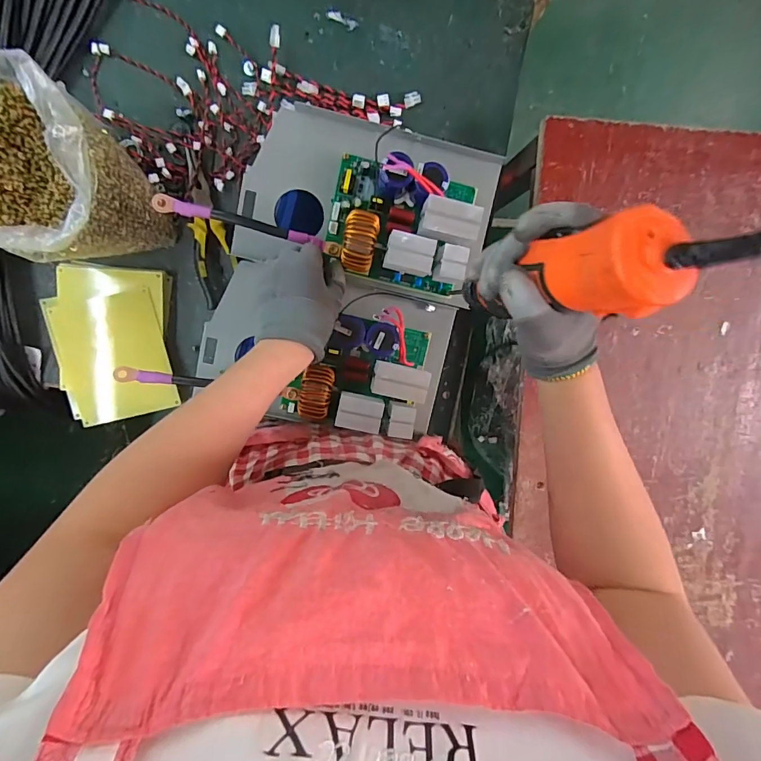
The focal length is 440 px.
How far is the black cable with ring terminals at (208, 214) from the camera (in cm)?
46.4
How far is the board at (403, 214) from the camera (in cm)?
45.7
